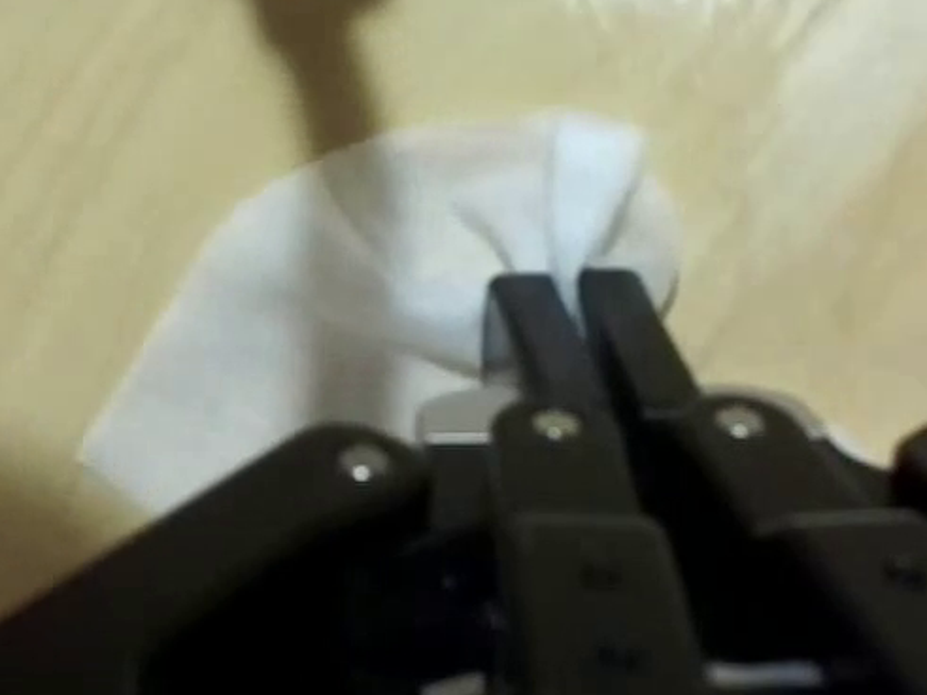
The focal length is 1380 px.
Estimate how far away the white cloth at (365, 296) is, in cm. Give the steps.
Physical size: about 8.1 cm
Opposite edges: (86, 436), (642, 158)
Apparent size = sqrt((642 - 86)^2 + (436 - 158)^2) = 622 px
Depth = focal length * physical size / apparent size = 1380 * 8.1 / 622 = 18.0 cm
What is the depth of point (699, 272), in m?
0.17
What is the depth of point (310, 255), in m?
0.18
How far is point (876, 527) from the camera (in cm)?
10.5
